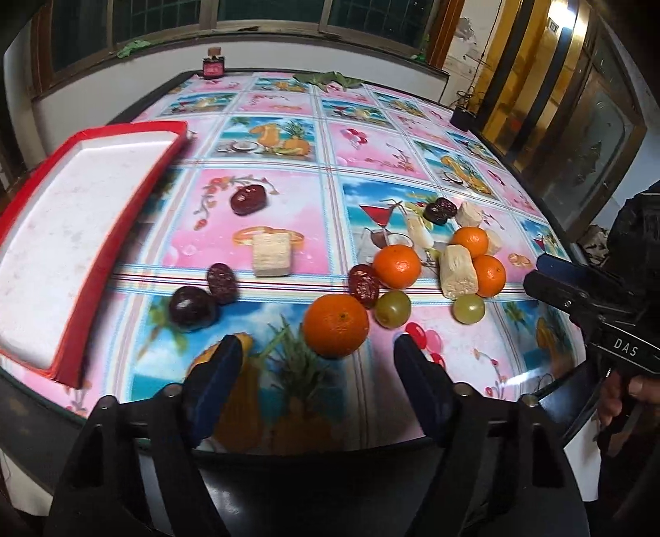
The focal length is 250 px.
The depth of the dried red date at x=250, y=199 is 19.1 cm.
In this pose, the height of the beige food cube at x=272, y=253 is 2.7 cm.
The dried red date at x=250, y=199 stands 1.9 cm high.
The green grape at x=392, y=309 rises 2.0 cm from the table.
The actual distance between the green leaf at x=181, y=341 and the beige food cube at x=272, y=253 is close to 7.9 cm.
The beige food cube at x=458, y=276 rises 2.6 cm from the table.
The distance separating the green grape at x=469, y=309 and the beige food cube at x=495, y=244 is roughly 9.2 cm.
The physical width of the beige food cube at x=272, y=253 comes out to 2.4 cm.
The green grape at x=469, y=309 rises 2.0 cm from the table.
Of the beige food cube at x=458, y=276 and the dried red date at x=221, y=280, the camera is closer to the dried red date.
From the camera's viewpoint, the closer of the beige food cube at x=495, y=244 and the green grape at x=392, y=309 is the green grape.
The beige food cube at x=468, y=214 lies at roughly 23.6 cm from the camera.
